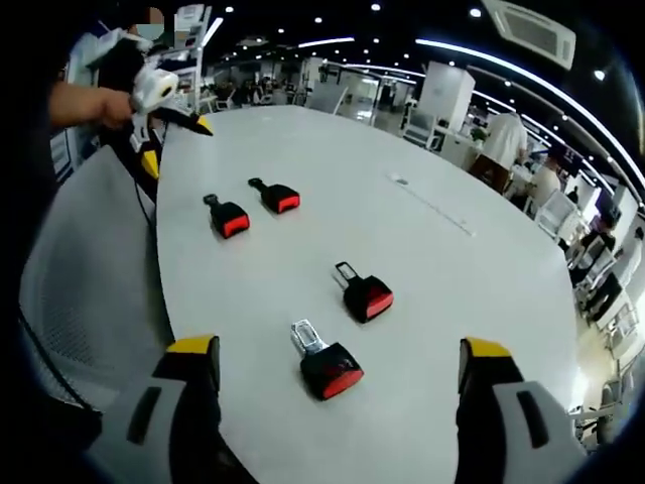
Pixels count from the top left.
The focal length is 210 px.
Looking through the camera, the point at (409, 130) is about 263.9 centimeters away.
Looking through the camera, the point at (236, 217) is about 30.8 centimeters away.
Looking through the camera, the point at (440, 115) is about 348.9 centimeters away.
Looking through the camera, the point at (208, 241) is about 30.0 centimeters away.
